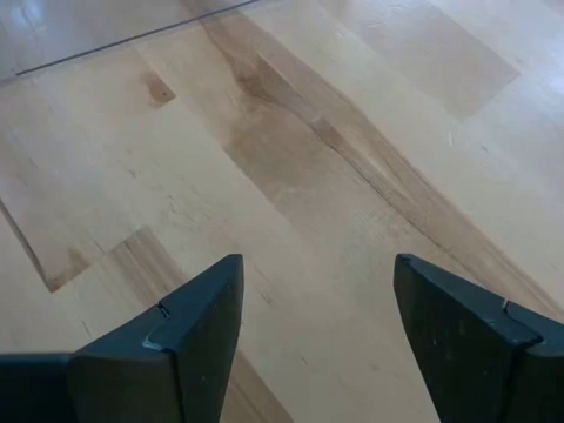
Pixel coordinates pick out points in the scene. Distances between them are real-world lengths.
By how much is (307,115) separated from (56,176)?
0.112 meters

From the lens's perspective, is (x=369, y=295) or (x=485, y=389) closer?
(x=485, y=389)

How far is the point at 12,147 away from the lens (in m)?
0.171

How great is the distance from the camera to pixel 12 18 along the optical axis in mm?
197

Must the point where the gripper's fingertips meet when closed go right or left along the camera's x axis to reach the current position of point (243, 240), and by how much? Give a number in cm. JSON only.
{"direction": "left", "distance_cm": 2.8}

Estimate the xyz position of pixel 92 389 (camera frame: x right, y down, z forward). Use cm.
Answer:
(-1.9, 1.8, 3.9)

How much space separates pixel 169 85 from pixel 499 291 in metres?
0.167

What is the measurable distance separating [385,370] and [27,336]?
0.430 ft

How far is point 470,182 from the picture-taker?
0.518 feet

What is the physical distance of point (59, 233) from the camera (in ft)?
0.512

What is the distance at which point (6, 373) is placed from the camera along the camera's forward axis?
1.36 inches

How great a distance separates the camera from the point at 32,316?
14.5 centimetres

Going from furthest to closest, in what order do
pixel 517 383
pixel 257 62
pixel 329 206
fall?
pixel 257 62
pixel 329 206
pixel 517 383

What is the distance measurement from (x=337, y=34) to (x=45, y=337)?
0.599 ft

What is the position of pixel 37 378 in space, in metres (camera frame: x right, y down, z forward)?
(-0.022, 0.015, 0.035)

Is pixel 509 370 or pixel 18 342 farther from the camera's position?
pixel 18 342

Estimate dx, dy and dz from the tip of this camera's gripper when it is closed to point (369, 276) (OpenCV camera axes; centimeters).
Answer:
(2.0, 0.7, 3.7)

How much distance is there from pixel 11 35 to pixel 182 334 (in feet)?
0.678

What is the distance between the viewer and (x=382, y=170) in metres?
0.161

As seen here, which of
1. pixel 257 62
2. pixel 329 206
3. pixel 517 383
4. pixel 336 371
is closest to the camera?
pixel 517 383

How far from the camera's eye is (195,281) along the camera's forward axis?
87 millimetres

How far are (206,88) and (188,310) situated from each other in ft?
0.434

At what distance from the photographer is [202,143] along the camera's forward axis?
0.169 meters

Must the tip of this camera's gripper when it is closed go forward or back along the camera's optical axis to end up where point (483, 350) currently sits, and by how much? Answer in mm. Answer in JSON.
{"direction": "back", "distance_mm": 43}

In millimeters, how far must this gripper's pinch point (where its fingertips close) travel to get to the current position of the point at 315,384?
49

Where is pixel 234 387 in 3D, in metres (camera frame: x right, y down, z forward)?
(-0.017, 0.062, 0.134)

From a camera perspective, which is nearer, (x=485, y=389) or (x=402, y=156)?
(x=485, y=389)
